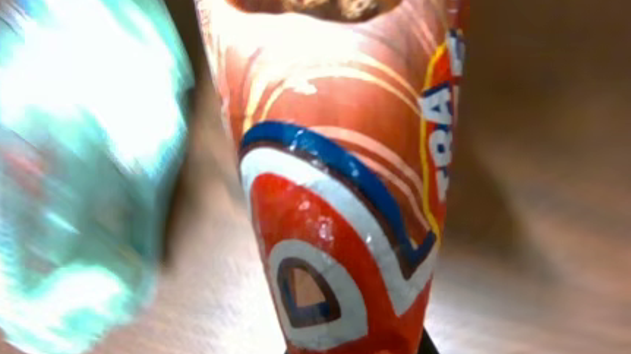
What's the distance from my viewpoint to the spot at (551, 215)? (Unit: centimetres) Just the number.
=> 13.2
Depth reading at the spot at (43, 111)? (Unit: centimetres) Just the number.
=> 12.5
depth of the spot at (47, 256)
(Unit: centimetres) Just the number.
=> 12.8
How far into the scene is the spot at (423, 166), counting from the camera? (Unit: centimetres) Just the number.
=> 6.1
